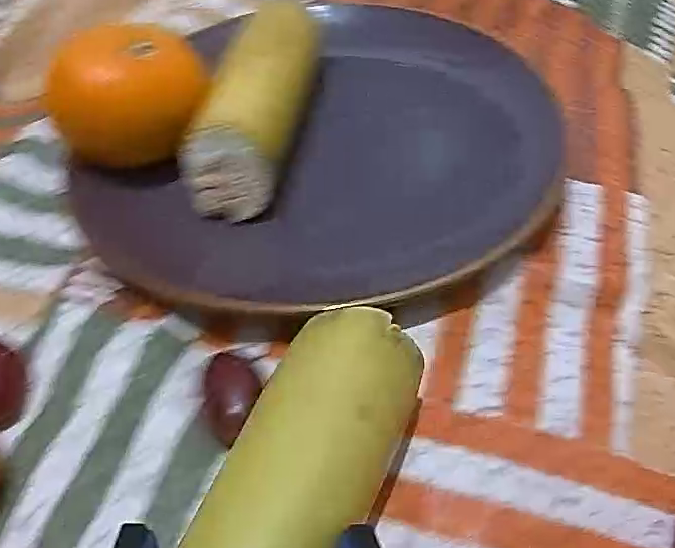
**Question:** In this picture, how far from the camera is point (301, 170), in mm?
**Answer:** The estimated depth of point (301, 170) from the camera is 228 millimeters.

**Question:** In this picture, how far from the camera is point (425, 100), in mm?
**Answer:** The estimated depth of point (425, 100) from the camera is 249 millimeters.

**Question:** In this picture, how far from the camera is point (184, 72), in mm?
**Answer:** The estimated depth of point (184, 72) from the camera is 218 millimeters.

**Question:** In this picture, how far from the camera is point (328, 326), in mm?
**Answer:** The estimated depth of point (328, 326) from the camera is 149 millimeters.

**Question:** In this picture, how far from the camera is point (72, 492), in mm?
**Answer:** The estimated depth of point (72, 492) from the camera is 146 millimeters.

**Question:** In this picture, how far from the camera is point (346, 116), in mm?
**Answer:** The estimated depth of point (346, 116) from the camera is 247 millimeters.

